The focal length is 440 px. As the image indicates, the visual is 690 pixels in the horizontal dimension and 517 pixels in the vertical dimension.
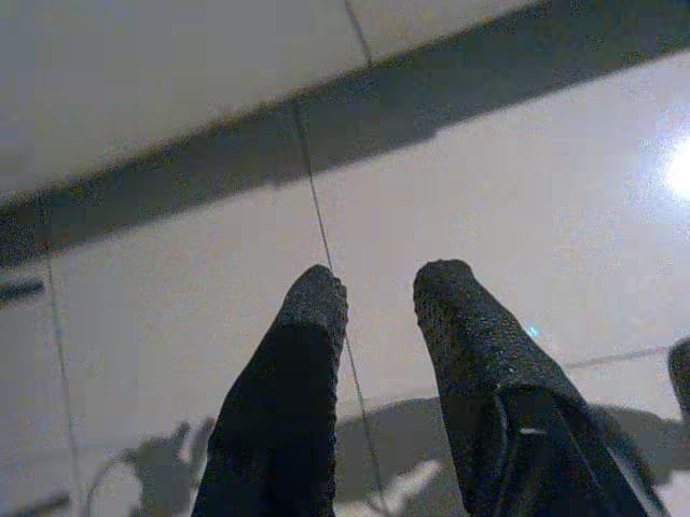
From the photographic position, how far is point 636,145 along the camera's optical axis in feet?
1.964

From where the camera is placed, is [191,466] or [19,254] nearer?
[191,466]

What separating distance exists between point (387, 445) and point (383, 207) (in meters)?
0.366

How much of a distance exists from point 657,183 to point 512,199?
0.611 feet

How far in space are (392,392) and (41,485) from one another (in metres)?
0.738

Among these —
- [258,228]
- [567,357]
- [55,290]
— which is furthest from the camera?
[55,290]

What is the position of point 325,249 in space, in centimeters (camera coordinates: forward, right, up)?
(71.4, -3.8, 1.5)

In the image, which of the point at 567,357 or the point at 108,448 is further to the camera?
the point at 108,448

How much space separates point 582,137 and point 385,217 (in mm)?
304

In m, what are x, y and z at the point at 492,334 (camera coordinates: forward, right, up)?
(0.068, 0.022, -0.012)

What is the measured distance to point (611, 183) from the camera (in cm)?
60.4

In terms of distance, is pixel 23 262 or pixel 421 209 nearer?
pixel 421 209

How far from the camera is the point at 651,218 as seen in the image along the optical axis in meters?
0.588

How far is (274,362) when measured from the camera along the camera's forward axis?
0.229 ft

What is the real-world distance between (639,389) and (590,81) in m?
0.431

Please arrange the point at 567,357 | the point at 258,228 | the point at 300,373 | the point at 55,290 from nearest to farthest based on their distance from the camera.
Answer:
1. the point at 300,373
2. the point at 567,357
3. the point at 258,228
4. the point at 55,290

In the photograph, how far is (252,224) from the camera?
0.754 meters

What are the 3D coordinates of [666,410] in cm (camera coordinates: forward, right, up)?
(56.4, 41.3, -19.7)

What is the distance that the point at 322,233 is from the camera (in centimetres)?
71.7

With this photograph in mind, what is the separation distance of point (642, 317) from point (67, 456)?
1020 millimetres

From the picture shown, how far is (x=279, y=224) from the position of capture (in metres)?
0.739

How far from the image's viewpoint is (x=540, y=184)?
63.0 cm

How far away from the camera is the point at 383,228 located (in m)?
0.690
